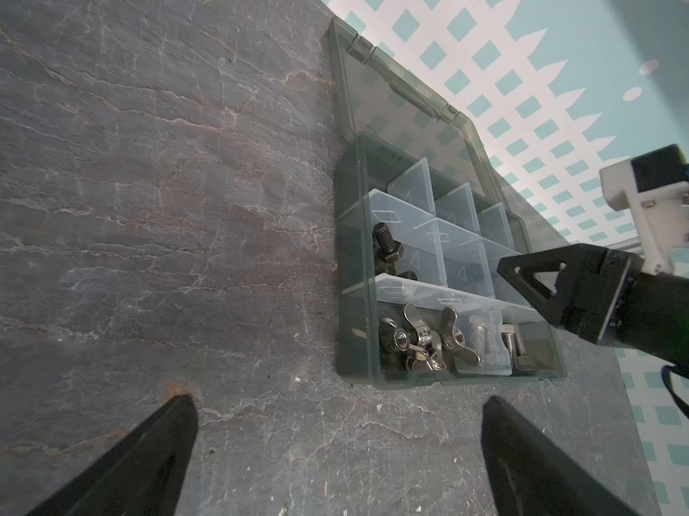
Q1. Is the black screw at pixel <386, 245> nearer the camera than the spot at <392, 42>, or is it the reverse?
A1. the black screw at pixel <386, 245>

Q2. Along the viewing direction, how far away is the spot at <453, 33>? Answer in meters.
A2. 0.419 meters

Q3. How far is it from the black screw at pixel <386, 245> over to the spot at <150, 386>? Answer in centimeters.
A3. 19.9 centimeters

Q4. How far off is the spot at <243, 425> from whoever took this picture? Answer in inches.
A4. 6.9 inches

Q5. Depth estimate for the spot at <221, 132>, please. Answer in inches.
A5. 8.8 inches

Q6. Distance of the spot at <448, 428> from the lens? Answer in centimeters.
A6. 27.6 centimeters

